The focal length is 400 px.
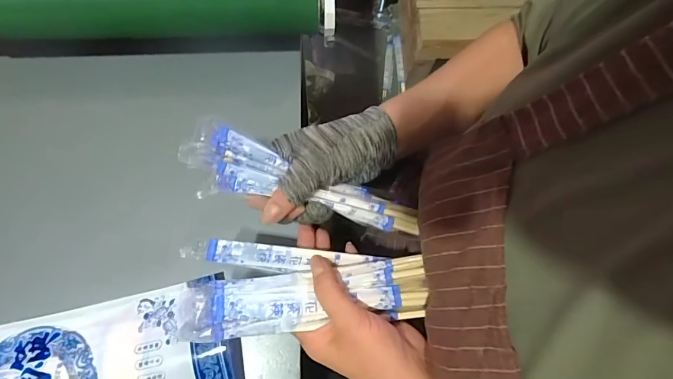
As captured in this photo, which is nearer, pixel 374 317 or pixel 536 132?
pixel 536 132

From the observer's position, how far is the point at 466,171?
27.6 cm

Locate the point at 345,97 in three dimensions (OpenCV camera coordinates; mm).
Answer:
(22, -243, 1057)

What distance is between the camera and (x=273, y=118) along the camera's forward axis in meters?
0.482

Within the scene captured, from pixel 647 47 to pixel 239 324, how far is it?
0.286 metres

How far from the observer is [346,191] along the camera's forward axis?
0.359 metres

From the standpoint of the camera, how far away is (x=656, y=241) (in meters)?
0.192

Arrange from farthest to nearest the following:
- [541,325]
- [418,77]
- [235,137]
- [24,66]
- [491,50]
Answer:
[418,77]
[24,66]
[491,50]
[235,137]
[541,325]

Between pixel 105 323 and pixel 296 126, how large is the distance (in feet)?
0.951

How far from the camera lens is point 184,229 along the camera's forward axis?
0.532 meters

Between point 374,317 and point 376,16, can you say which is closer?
point 374,317

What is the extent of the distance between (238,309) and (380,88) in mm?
867

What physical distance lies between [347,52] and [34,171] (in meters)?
0.767

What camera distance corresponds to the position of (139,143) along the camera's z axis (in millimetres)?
485

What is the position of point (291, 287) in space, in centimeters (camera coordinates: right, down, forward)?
(-3.6, 7.6, 31.3)

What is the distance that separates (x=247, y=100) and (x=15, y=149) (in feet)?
0.919

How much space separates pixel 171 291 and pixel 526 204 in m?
0.311

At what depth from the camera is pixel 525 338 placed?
0.752ft

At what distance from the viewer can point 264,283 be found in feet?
1.014

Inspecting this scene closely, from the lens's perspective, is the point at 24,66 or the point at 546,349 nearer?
the point at 546,349

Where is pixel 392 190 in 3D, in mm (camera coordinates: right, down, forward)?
(69, 1, 514)

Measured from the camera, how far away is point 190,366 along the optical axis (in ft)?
1.125

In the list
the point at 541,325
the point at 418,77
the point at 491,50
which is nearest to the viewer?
the point at 541,325
